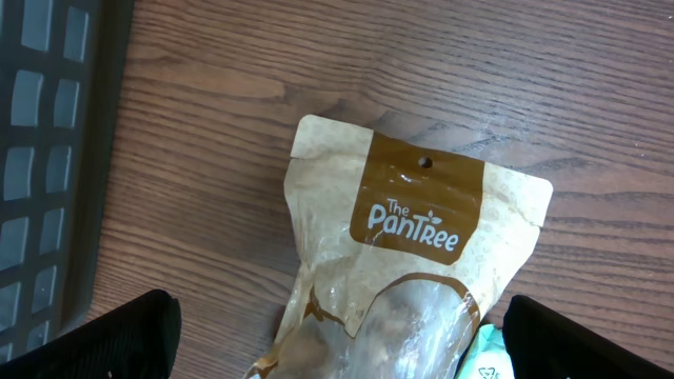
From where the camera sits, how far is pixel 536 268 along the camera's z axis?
209 millimetres

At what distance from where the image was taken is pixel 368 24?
206 mm

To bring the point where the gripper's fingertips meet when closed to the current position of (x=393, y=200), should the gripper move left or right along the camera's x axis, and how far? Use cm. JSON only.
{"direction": "right", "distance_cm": 3.1}

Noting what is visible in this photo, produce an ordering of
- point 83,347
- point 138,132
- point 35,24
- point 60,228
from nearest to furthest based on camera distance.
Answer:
point 83,347 < point 35,24 < point 60,228 < point 138,132

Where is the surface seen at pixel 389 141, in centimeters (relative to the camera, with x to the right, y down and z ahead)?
(3.0, -2.8, 19.9)

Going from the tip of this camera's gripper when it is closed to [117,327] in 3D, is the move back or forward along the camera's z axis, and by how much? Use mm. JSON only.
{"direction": "back", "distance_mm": 22}

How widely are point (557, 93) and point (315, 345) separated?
201 millimetres

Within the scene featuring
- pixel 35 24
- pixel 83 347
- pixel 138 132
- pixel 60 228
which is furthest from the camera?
pixel 138 132

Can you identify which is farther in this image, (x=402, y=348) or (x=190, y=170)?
(x=190, y=170)

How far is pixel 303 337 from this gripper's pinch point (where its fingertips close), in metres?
0.120

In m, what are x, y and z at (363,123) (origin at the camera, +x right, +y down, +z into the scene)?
(0.016, -0.041, 0.212)

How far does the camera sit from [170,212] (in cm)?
23.9

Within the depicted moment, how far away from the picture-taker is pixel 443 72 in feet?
0.665

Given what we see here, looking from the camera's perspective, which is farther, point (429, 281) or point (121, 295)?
point (121, 295)

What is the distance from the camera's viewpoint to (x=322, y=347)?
189 millimetres

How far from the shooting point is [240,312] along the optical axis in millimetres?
241

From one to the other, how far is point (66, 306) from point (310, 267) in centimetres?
17.5

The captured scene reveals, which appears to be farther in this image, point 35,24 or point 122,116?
point 122,116

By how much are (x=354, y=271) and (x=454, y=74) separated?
0.129 m

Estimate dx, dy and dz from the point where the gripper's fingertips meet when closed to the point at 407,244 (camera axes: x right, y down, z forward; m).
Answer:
(0.038, -0.005, 0.088)

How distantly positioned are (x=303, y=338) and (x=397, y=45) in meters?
0.183

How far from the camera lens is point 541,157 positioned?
0.201 meters

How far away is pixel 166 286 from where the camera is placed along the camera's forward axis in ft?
0.809

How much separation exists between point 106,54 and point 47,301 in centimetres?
15.4

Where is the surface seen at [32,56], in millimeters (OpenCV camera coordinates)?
(-137, -60, 152)

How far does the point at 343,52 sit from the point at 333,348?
6.80 inches

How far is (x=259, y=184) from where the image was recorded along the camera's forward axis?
22.7 centimetres
